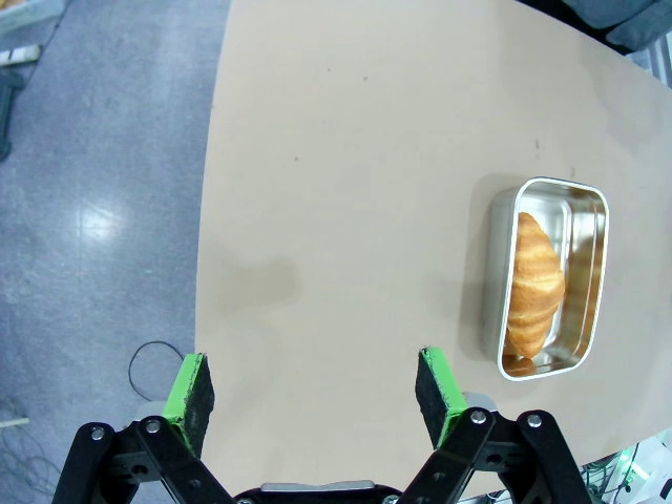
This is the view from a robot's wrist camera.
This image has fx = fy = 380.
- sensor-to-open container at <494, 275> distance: 34 cm
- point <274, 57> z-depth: 30 cm
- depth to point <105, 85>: 106 cm
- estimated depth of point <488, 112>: 33 cm
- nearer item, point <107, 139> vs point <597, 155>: Point <597, 155>
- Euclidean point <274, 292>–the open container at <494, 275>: 20 cm
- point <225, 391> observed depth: 34 cm
